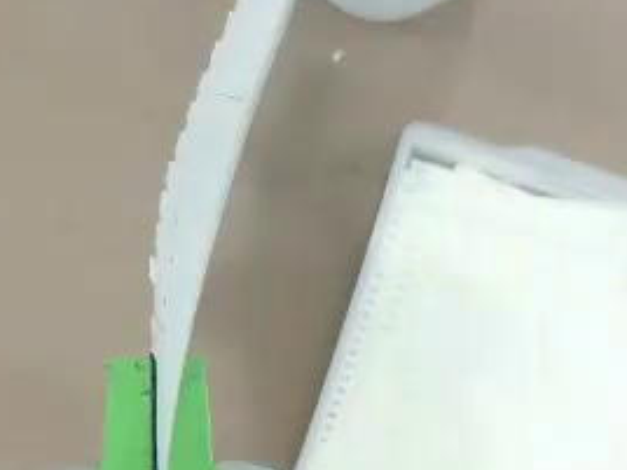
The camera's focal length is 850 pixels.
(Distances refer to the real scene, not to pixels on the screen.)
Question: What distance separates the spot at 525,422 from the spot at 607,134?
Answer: It's about 19 centimetres.

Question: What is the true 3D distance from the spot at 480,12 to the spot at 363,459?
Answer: About 29 centimetres, straight-line.

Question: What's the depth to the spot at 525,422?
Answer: Close to 51 centimetres.

